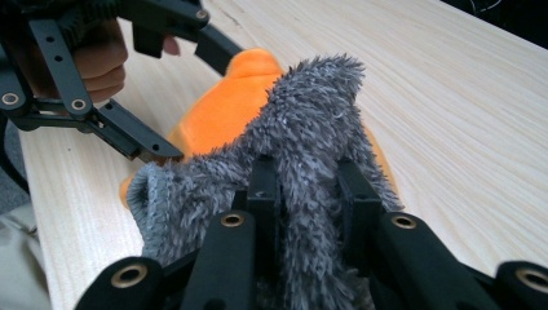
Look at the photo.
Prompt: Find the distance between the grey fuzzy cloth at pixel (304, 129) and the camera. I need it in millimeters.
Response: I'd estimate 87 mm.

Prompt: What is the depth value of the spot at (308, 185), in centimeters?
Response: It's about 8 cm away.

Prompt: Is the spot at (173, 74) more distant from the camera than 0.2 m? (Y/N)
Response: Y

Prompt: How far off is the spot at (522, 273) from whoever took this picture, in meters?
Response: Approximately 0.06 m.

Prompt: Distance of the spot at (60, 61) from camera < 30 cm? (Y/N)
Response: Y

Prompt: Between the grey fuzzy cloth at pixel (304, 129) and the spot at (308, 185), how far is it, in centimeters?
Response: ~2 cm

